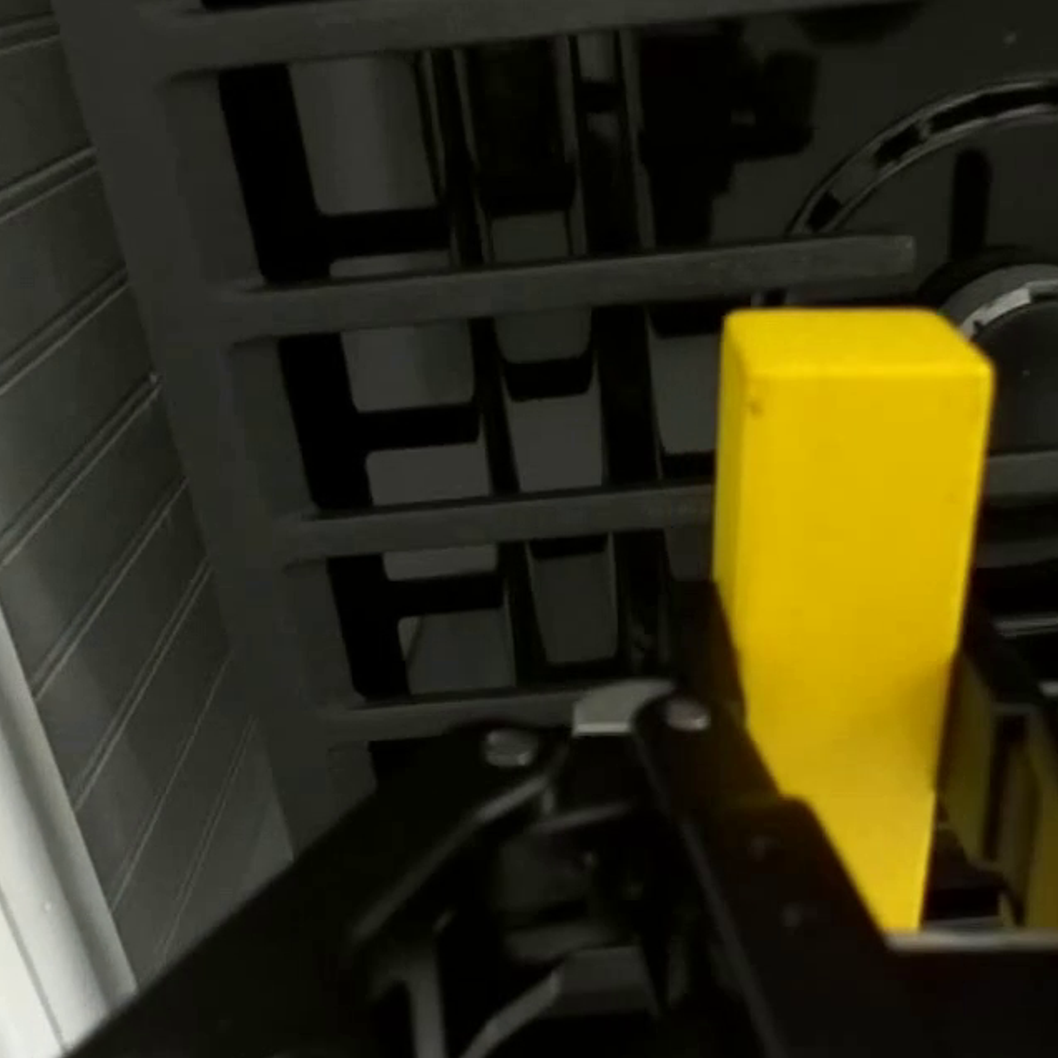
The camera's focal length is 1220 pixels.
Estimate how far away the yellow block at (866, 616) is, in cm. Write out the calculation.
Actual size ≈ 2.9 cm
Endpoints: (724, 609), (958, 621)
Size in the image = √((958 - 724)² + (621 - 609)²) = 234 px
Distance = focal length · actual size / size in the image = 1220 · 2.9 / 234 = 15.1 cm
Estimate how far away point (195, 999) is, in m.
0.087
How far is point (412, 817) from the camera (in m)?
0.108
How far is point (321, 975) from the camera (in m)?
0.090
